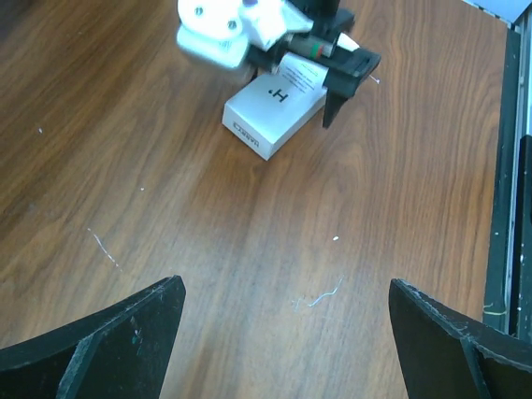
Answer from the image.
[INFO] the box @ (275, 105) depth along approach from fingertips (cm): 22.7
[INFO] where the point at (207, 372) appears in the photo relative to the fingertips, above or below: below
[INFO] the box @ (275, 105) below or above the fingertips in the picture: above
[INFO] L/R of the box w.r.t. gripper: left
